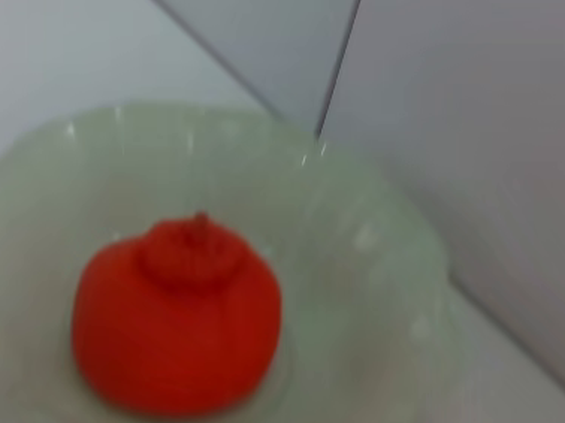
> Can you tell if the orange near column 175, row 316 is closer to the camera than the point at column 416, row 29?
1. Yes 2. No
1
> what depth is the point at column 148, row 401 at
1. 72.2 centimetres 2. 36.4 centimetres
2
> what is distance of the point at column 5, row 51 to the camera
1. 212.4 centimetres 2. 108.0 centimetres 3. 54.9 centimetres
3
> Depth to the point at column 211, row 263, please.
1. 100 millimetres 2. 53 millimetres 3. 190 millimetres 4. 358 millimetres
4
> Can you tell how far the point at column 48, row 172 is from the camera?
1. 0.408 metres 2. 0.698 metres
1
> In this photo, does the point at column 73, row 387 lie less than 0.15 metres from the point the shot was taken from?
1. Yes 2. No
2
